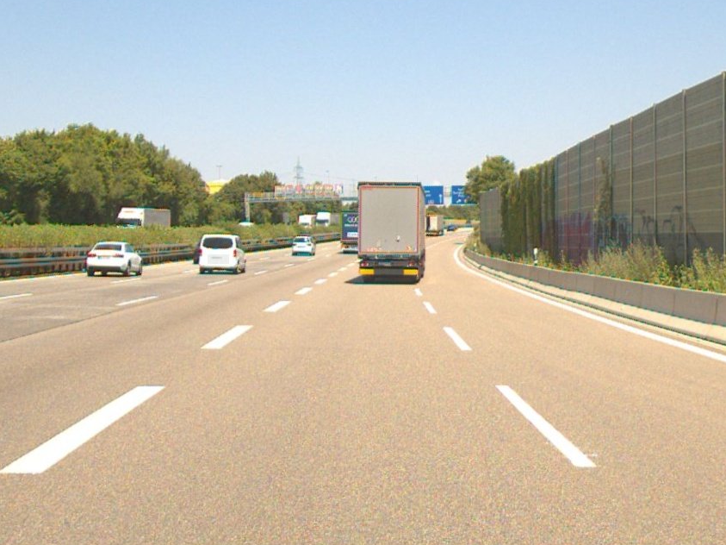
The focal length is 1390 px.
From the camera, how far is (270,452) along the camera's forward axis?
10.6 m

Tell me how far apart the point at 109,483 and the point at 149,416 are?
11.6 feet

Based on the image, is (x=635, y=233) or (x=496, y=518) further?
(x=635, y=233)

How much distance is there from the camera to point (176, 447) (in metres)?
10.9

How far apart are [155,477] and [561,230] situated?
53933 millimetres

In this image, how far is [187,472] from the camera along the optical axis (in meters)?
9.69

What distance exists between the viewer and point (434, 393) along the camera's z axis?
15.1 metres

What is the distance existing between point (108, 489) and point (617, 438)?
452 cm

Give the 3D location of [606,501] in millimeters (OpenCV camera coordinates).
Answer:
(1516, 1360, 8605)

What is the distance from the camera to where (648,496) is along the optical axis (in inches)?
348

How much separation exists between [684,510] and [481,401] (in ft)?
19.9

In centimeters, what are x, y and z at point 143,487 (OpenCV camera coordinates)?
(-139, 131, 900)

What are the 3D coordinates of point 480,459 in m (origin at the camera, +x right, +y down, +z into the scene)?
(0.88, 1.33, 10.39)

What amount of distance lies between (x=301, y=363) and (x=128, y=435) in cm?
735

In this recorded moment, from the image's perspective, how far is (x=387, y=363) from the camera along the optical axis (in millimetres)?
18847

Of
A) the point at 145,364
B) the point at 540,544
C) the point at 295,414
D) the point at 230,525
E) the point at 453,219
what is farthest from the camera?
the point at 453,219

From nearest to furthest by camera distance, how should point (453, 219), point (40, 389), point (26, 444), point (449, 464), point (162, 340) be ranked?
1. point (449, 464)
2. point (26, 444)
3. point (40, 389)
4. point (162, 340)
5. point (453, 219)

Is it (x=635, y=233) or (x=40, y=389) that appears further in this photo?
(x=635, y=233)

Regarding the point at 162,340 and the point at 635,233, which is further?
the point at 635,233

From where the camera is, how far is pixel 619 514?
324 inches

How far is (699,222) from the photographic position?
3447 centimetres

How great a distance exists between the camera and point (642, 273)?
35890 mm

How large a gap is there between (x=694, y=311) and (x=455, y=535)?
2037 centimetres
